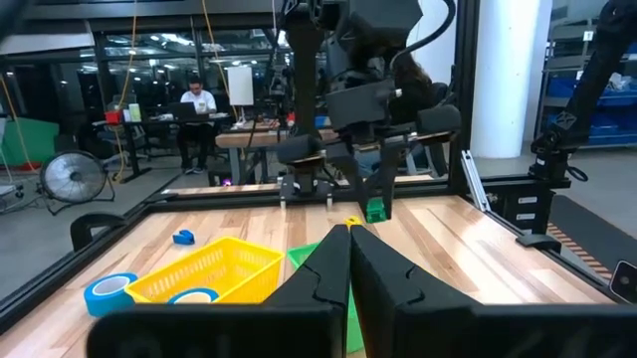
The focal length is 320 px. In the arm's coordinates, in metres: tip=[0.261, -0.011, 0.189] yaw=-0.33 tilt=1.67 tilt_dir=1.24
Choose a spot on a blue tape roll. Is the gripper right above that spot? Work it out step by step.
Blue tape roll: pixel (106, 298)
Where the gripper would land: below the image
Offset right in the image: about -0.283 m
Offset up in the image: about 0.241 m
Image right, in the arm's axes = (cos(yaw), sin(yaw)) = (cos(-0.33), sin(-0.33)) = (0.946, -0.324)
Image up, in the arm's axes = (-sin(yaw), cos(yaw)) = (0.324, 0.946)
Move = offset right * image right + offset up * image up = -0.283 * (0.946, -0.324) + 0.241 * (0.324, 0.946) = (-0.190, 0.320) m
New position = tip + move = (0.261, -0.011) + (-0.190, 0.320) = (0.071, 0.309) m
Distance to move = sqrt((-0.190)^2 + 0.320^2) = 0.372 m
Lined up (within 0.02 m)? 0.372 >= 0.02, so no
